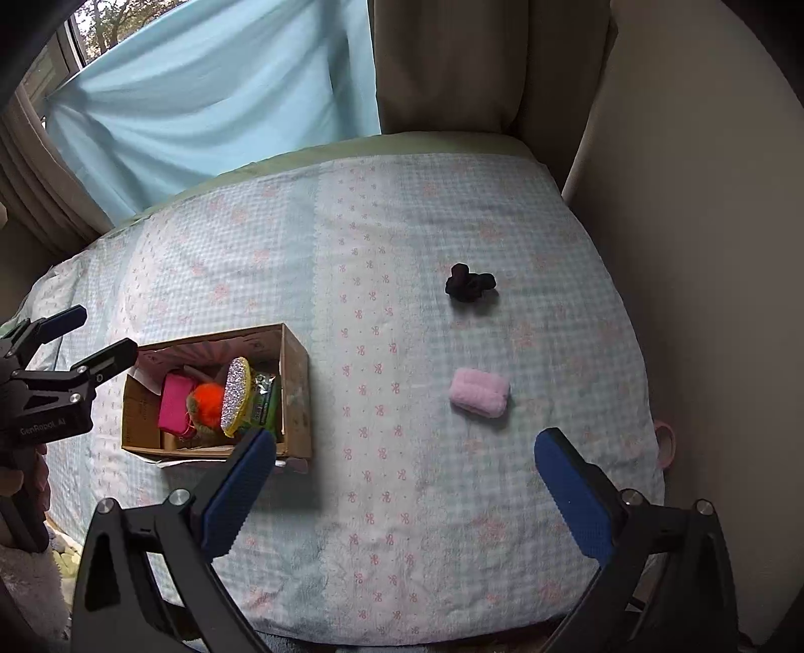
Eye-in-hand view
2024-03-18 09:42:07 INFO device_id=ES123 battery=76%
Roughly how far is the cardboard box near (x=297, y=382) from the orange fluffy toy near (x=209, y=397) in the actual scene? A rough figure will do. Write numbers in words. Answer: fifteen centimetres
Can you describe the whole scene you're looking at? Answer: You are looking down at a bed or similar soft surface covered with a pale blue and white patterned cloth, with a light blue sheet hung over a window behind it. A box of colourful items sits on the left, while a soft pink item and a bunched black item lie out on the right. Your two gripper fingers with blue pads are at the bottom, and another similar gripper reaches in from the left.
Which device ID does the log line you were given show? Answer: The log line shows device ID ES123.
For a two-finger grasp, how wide is the black scrunchie near (x=470, y=283)? A rough figure will do. Write numbers in words. Answer: six centimetres
For a two-finger grasp, how wide is the pink rolled cloth near (x=479, y=392)? A rough figure will do. Write numbers in words. Answer: eight centimetres
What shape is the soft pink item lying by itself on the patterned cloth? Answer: Roughly rectangular, with rounded corners
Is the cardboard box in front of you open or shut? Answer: The cardboard box is open.
If I'm looking through this camera, how far away is the green packet near (x=264, y=407)? A rough figure will do. Write numbers in words. Answer: thirty-nine centimetres
